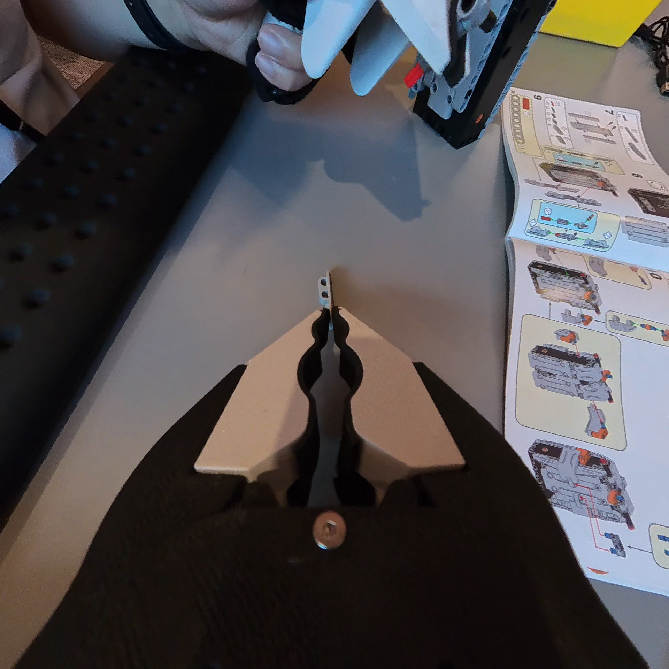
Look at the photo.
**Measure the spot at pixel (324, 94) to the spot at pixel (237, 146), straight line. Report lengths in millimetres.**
95

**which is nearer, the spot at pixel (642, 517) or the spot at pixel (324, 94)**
spot at pixel (642, 517)

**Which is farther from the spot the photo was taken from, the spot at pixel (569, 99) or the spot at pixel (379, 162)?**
spot at pixel (569, 99)

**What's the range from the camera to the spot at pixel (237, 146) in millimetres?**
213

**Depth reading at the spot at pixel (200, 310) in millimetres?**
163

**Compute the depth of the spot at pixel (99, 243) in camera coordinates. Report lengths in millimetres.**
151

